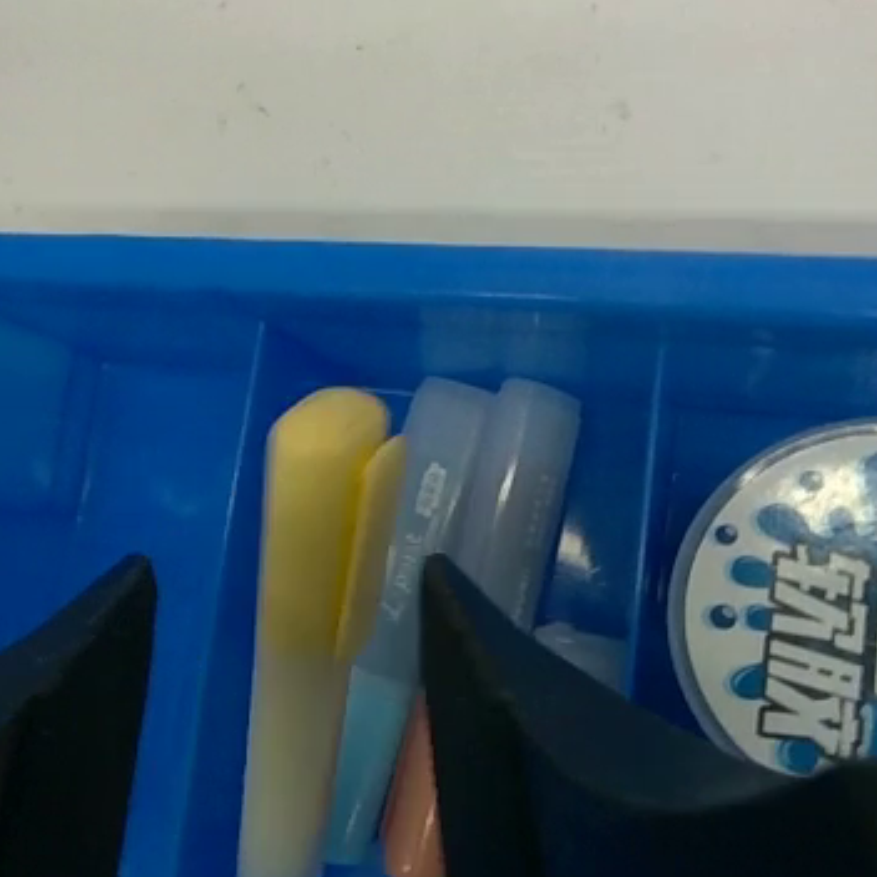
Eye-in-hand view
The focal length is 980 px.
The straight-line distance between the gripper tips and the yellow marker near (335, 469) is 5.8cm.
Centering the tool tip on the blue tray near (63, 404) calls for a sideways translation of 6.6cm left.
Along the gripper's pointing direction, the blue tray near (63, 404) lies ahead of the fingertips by 11.4cm.
